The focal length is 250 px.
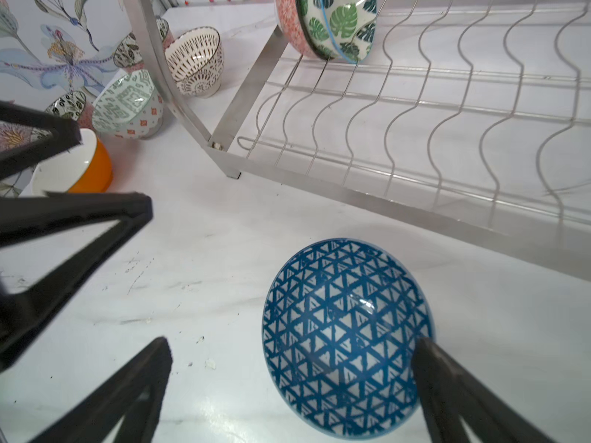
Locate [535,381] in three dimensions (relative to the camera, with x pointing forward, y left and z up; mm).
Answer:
(183, -167, -105)

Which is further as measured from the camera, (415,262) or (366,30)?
(366,30)

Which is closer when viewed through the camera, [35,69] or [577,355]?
[577,355]

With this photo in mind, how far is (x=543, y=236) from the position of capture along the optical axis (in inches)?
8.26

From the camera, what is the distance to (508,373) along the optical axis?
0.618 ft

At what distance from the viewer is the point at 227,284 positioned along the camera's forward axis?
0.273 m

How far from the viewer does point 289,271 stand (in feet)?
0.680

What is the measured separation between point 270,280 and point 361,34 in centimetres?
29.7

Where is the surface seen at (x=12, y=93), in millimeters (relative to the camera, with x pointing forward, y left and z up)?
(443, 539, 228)

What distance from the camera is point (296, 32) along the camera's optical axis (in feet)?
0.851

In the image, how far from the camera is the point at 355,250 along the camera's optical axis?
0.658ft

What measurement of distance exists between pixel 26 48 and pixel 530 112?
2.601ft

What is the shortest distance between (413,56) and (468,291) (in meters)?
0.264

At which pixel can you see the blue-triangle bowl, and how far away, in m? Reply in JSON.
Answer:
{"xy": [343, 337], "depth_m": 0.220}

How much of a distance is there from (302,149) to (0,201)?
0.264 meters

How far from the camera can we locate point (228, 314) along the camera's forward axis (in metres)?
0.261

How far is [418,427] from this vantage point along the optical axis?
193mm

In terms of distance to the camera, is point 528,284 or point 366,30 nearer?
point 528,284
